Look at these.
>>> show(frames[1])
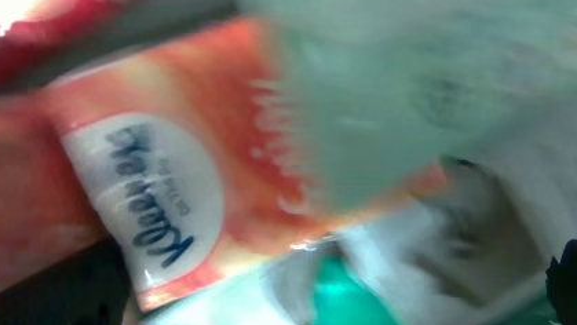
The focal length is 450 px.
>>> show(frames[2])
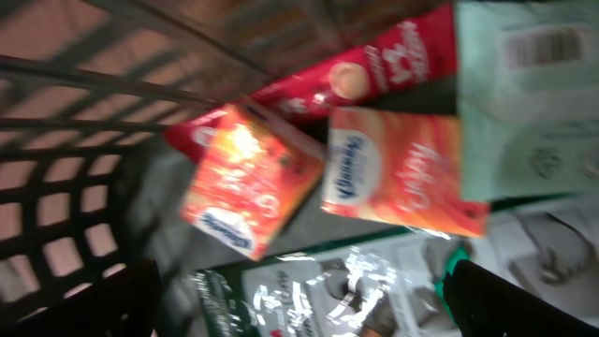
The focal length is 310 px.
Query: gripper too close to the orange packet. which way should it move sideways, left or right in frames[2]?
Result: Left.
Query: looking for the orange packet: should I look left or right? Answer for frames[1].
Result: Left.
